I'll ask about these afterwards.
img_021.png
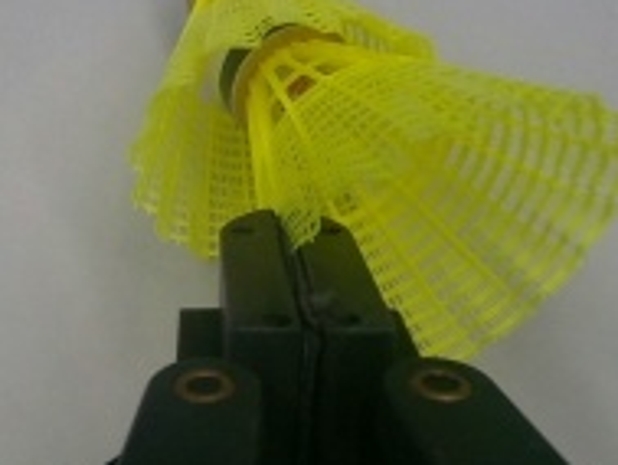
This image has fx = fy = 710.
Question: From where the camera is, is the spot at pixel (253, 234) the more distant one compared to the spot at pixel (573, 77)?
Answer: No.

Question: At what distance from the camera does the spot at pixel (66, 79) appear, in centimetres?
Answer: ~17.0 cm.

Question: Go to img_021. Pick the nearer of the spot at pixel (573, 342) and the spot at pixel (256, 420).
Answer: The spot at pixel (256, 420).

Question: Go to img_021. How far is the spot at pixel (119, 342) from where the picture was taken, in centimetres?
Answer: ~15.0 cm.

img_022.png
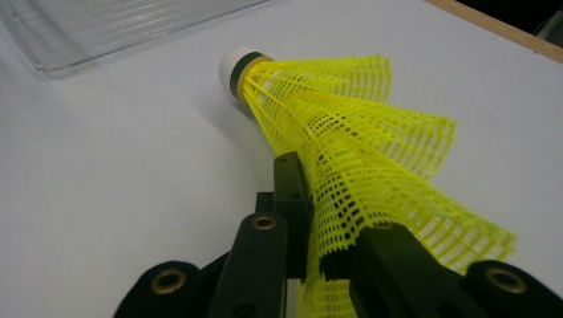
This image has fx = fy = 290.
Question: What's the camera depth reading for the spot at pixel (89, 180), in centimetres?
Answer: ~12.6 cm.

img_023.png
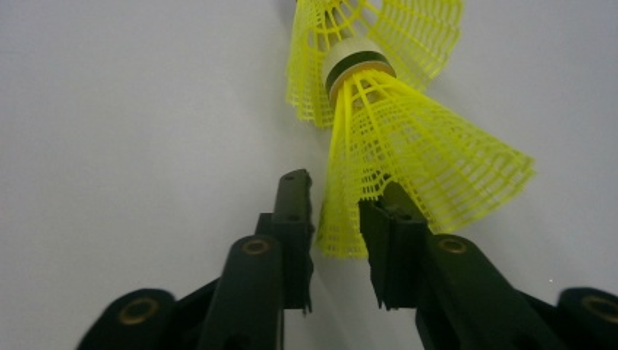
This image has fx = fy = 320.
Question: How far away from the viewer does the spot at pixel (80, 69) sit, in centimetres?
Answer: ~13.8 cm.

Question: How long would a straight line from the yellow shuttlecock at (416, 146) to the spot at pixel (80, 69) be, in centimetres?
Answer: ~14.4 cm.

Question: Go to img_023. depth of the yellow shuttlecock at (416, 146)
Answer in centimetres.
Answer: ~9.1 cm.

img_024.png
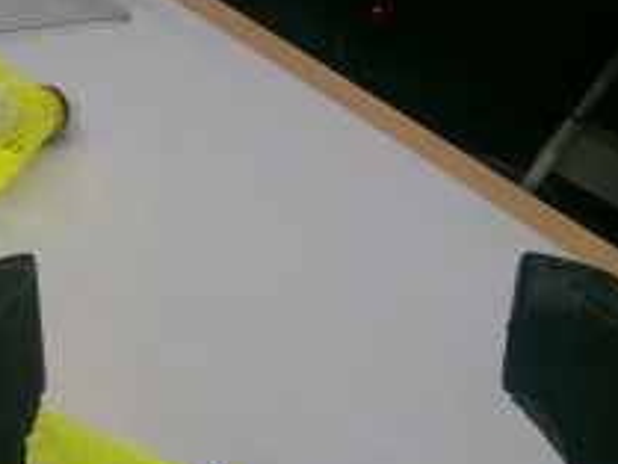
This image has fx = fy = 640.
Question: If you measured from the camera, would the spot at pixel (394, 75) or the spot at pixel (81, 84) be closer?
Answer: The spot at pixel (81, 84).

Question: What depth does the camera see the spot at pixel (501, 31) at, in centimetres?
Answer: ~176.3 cm.

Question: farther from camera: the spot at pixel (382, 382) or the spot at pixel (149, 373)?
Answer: The spot at pixel (382, 382).

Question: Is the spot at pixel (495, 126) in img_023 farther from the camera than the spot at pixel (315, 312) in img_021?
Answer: Yes.

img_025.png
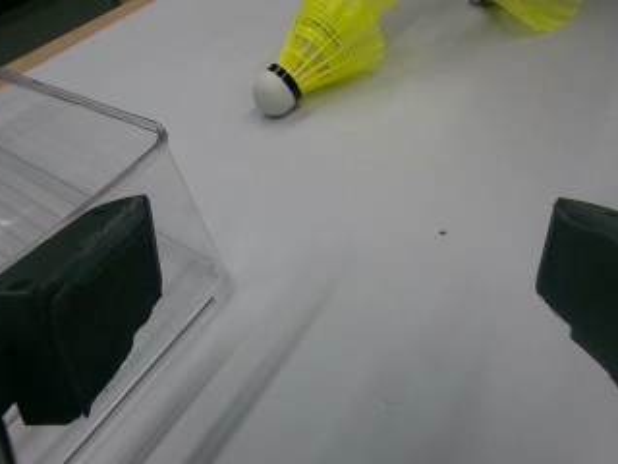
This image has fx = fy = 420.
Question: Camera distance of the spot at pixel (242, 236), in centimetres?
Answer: ~20.1 cm.

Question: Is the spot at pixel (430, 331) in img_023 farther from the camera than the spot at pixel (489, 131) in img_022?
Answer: No.

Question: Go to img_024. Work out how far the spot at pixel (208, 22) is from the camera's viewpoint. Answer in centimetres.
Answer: ~52.1 cm.

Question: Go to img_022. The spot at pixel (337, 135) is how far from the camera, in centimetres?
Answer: ~8.9 cm.

